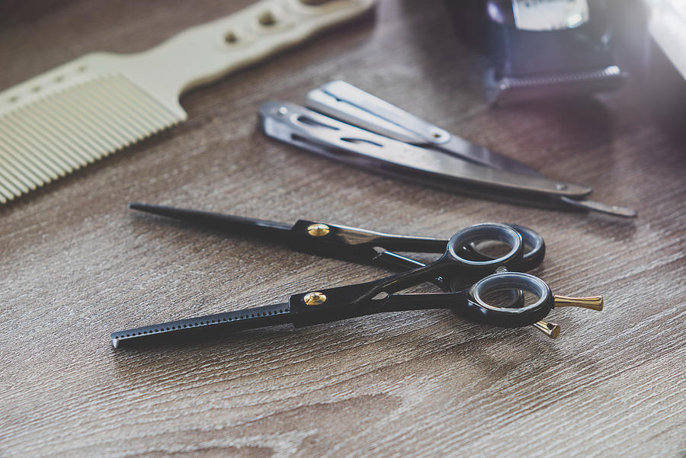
Relative to the camera, the thinning shears at column 381, row 295 sits at a depth of 14.0 in.
Measured end to end, the thinning shears at column 381, row 295 is approximately 6.7 in.
